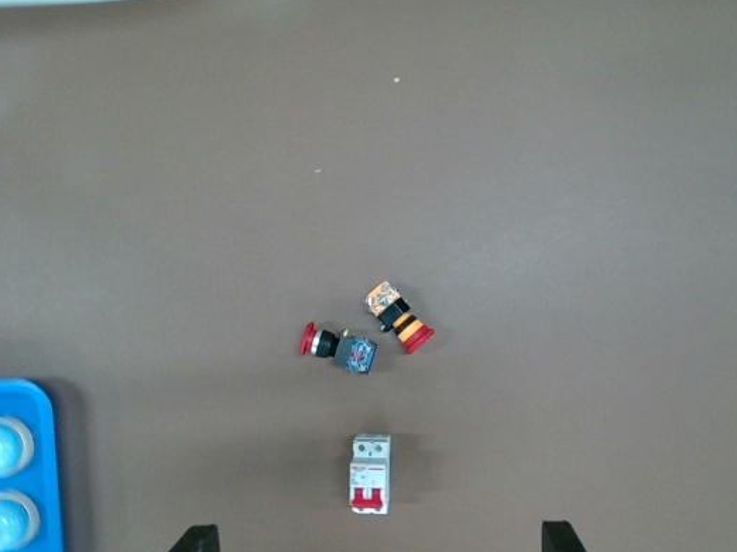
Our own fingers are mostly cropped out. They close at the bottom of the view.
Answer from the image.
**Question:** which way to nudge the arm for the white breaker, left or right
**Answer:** Left, that's it.

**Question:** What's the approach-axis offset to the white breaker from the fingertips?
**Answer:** Around 36.4 centimetres forward.

